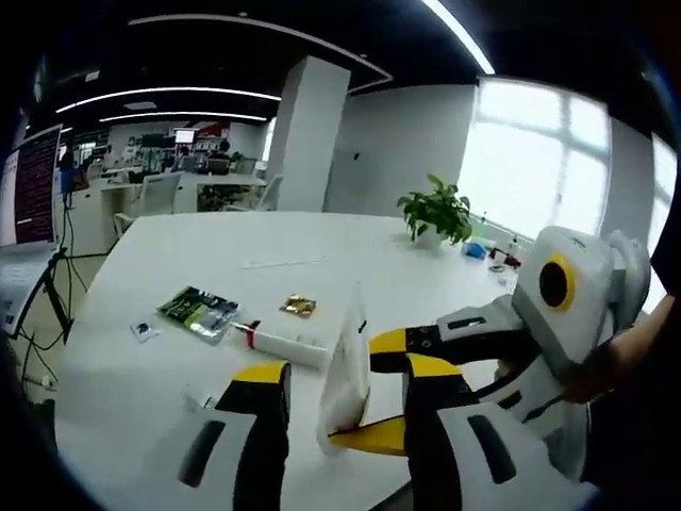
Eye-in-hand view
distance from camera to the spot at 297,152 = 109.2 inches
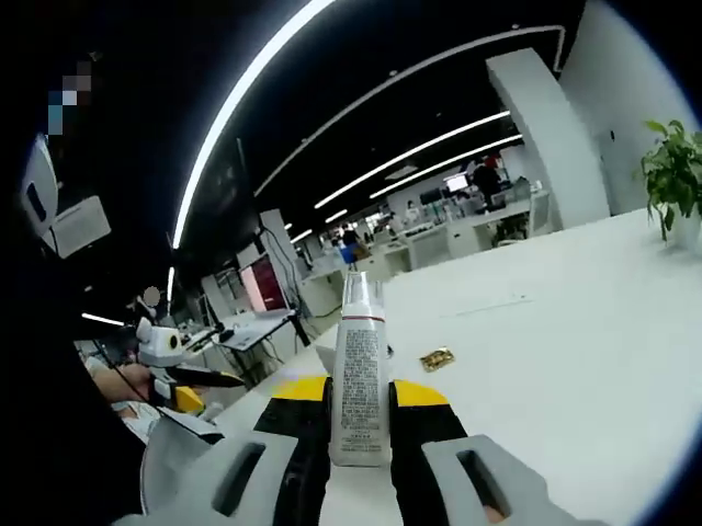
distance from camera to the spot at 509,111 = 82.3 inches
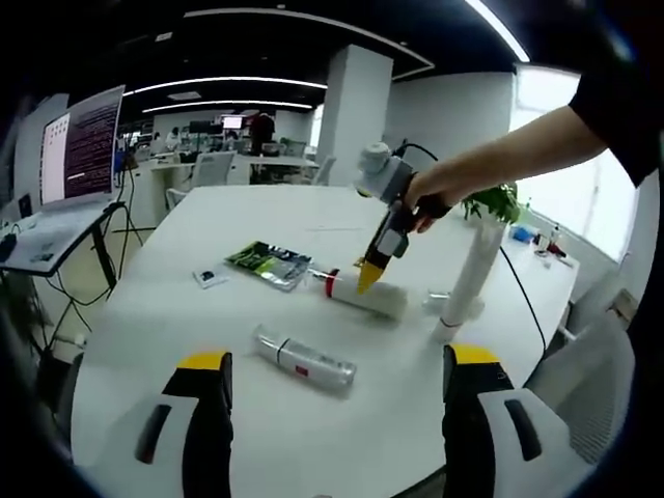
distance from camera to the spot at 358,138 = 111.6 inches
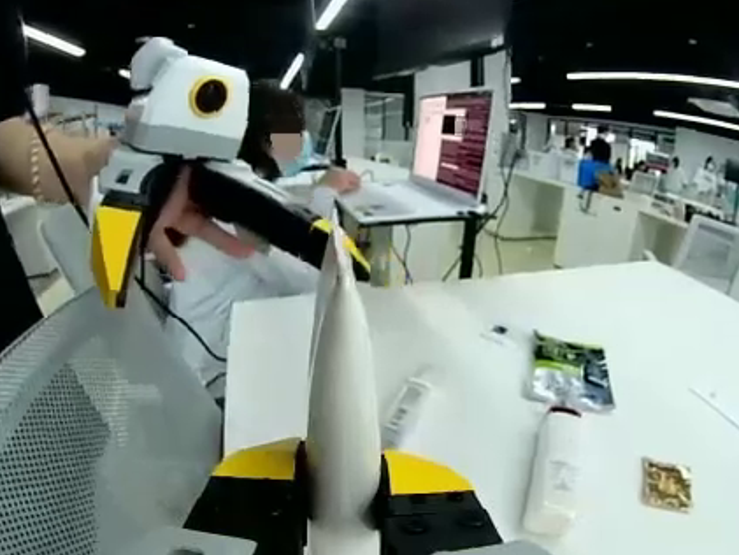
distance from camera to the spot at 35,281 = 97.2 inches
